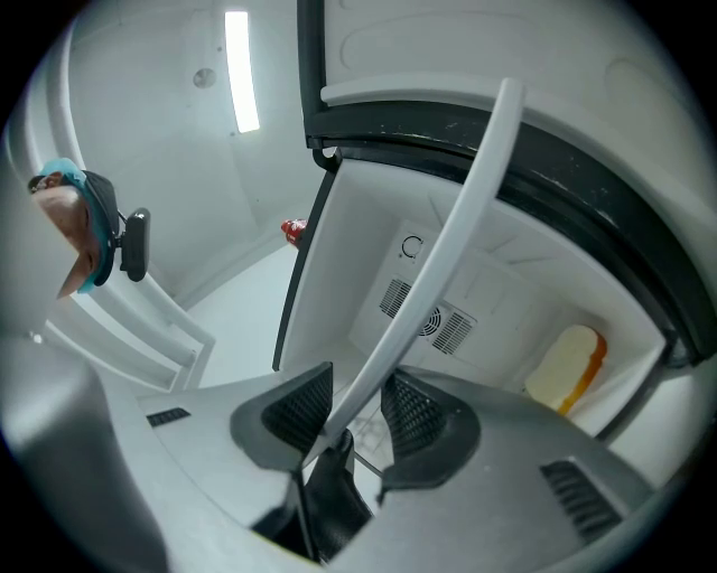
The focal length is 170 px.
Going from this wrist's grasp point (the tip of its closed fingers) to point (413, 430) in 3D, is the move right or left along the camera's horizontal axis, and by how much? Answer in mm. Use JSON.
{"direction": "right", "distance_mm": 33}

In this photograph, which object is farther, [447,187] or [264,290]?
[264,290]

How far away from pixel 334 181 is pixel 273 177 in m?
2.181

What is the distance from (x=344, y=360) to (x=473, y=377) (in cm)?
28.3

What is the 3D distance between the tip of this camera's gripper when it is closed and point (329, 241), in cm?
16.9

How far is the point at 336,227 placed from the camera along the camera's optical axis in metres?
0.223

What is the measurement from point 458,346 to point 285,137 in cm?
247.0

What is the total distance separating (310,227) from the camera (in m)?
0.213

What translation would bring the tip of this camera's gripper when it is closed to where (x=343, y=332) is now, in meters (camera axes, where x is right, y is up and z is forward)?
(-0.036, -0.070, 0.312)

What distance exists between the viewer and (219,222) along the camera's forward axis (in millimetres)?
1456

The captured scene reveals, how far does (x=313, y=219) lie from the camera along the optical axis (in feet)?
0.687

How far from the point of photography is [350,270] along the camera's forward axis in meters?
0.302

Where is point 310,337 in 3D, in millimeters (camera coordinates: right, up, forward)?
(-96, -103, 315)

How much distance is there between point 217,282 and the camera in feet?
4.586

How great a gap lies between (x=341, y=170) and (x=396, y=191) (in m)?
0.071

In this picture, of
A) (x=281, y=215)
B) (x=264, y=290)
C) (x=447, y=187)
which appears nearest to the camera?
(x=447, y=187)

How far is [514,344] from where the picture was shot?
23.9 centimetres

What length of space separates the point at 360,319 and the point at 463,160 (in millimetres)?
386

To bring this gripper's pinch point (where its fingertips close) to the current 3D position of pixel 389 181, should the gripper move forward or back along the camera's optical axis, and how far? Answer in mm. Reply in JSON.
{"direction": "forward", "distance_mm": 57}

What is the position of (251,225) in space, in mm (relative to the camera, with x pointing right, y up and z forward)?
(-1294, 702, 1759)

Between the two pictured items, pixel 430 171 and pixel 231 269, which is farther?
pixel 231 269

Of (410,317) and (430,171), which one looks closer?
(410,317)

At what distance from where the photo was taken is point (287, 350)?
0.917 feet

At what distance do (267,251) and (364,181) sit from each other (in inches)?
72.93

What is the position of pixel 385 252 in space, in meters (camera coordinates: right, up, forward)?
(0.056, 0.070, 0.365)

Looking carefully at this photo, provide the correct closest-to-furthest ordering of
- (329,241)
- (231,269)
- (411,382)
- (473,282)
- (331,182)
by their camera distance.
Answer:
(411,382)
(331,182)
(329,241)
(473,282)
(231,269)

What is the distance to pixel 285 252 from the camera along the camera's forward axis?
1462 mm
